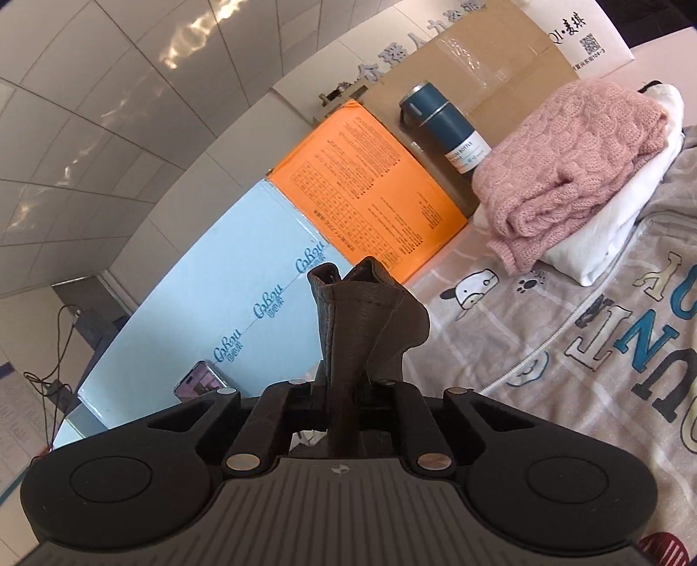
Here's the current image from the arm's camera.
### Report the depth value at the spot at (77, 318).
~45.3 centimetres

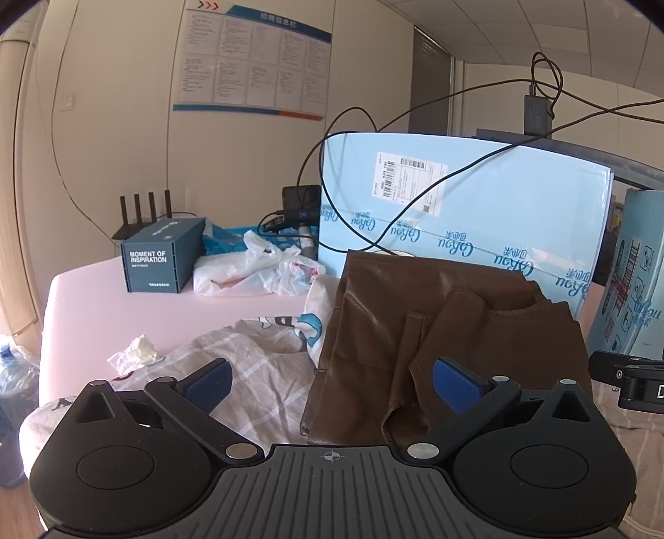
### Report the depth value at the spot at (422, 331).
~25.8 centimetres

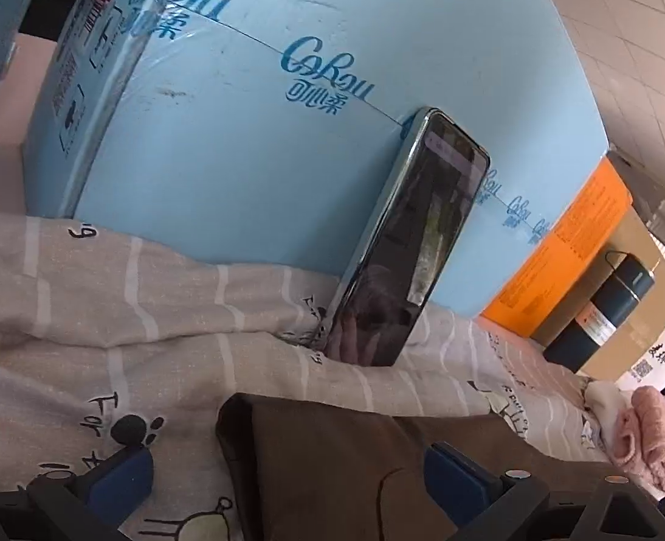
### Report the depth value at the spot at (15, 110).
~31.2 centimetres

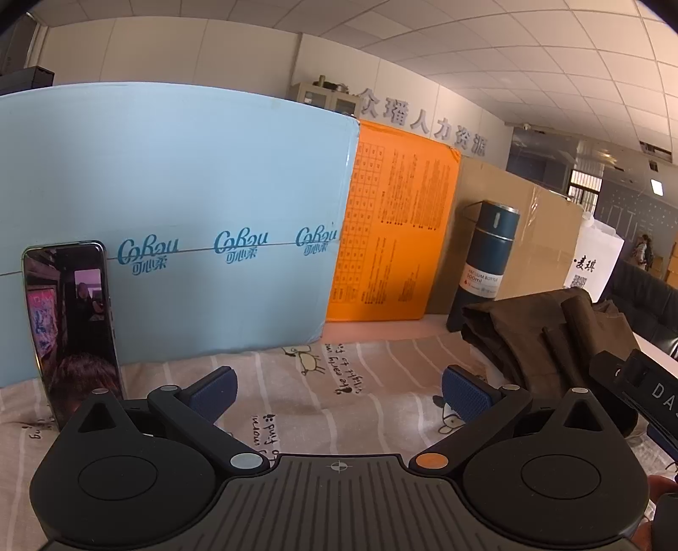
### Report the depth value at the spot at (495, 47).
~229.3 centimetres

